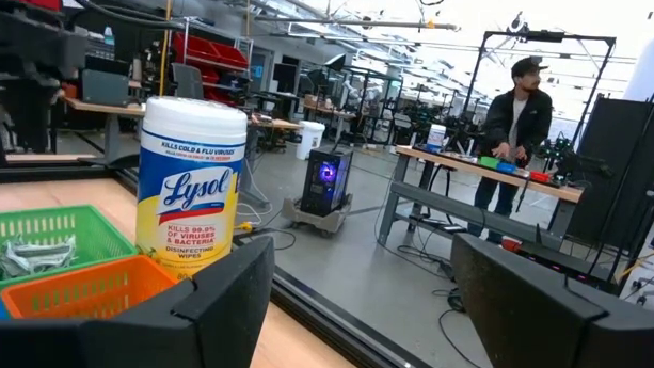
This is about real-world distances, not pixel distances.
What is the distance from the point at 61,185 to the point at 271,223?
215.5 cm

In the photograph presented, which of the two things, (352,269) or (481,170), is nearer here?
(481,170)

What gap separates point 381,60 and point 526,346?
17.464 ft

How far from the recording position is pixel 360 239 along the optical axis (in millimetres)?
2806

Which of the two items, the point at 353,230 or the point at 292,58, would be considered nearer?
the point at 353,230

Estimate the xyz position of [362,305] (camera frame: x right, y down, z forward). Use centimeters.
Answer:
(19.9, 68.7, 193.7)

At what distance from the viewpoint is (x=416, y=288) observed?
223.8cm

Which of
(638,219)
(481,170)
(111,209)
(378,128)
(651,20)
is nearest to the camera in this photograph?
(111,209)

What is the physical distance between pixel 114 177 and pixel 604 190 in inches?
110.56

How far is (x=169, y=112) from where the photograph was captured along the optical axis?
31.9 cm

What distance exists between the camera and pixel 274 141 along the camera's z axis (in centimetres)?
502.4

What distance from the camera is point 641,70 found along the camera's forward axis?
2.809 metres

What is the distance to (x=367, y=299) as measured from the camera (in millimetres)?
2006

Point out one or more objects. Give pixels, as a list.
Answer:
- person (524, 101)

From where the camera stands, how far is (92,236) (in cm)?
42.2

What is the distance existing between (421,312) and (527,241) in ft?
2.506

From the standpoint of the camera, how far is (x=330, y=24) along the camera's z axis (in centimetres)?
504.9

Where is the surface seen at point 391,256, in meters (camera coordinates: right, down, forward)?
(0.486, 0.552, 2.615)
